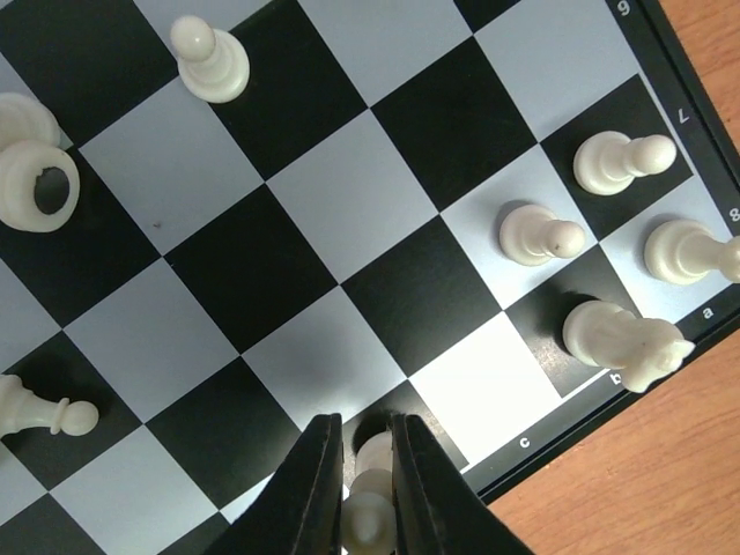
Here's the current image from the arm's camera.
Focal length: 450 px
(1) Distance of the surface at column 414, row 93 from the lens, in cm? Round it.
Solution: 11 cm.
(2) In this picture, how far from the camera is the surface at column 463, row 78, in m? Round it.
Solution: Close to 0.11 m.
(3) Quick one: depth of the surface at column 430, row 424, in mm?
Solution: 124 mm from the camera.
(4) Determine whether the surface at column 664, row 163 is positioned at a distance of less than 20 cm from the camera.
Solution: yes
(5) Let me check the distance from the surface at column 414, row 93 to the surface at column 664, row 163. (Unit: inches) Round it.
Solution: Roughly 2 in.
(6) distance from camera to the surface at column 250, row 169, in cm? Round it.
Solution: The depth is 11 cm.
